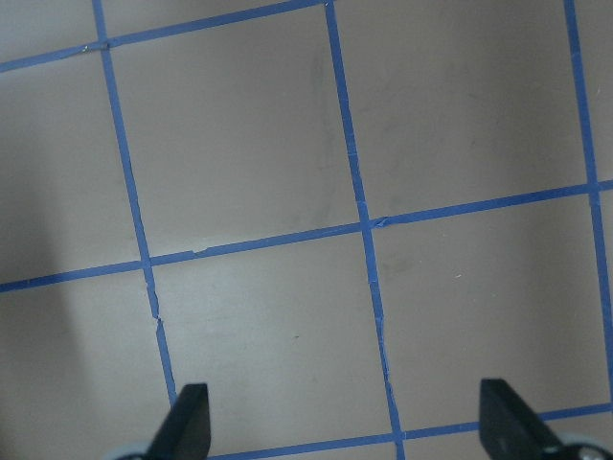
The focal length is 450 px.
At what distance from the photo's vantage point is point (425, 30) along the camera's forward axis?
1.484ft

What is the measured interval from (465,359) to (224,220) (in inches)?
11.80

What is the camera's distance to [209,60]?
46.9 cm

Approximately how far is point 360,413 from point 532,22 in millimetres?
446

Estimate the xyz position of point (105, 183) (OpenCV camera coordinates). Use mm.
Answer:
(-221, -53, 487)

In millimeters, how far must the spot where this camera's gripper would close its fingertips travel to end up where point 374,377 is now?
345

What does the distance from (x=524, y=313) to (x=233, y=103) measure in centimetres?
38.0

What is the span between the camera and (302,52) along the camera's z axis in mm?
462

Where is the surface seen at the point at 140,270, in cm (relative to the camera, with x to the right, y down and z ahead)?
(-18.5, 4.3, 49.2)

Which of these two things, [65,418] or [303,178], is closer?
[303,178]

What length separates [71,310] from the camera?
1.644ft

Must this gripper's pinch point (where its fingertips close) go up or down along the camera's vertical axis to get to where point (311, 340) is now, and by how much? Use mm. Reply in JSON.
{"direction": "down", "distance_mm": 61}

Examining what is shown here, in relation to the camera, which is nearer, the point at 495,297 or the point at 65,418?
the point at 495,297

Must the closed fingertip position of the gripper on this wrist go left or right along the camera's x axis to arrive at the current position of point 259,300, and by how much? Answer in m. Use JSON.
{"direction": "left", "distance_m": 0.066}

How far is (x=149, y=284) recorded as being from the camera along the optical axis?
1.616 ft

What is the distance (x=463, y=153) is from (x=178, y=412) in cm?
41.1

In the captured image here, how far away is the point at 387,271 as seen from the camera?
0.475 metres

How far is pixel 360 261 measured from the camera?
1.562 ft

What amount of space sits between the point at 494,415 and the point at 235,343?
1.278 ft

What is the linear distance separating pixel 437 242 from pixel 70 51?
1.453 ft

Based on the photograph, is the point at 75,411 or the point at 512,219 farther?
the point at 75,411

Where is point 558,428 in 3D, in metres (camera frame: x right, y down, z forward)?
(0.271, 0.213, 0.477)

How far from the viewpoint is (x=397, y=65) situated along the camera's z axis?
0.457 meters

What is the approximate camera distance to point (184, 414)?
0.124m

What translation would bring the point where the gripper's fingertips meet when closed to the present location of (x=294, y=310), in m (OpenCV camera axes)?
(-0.027, 0.029, 0.325)
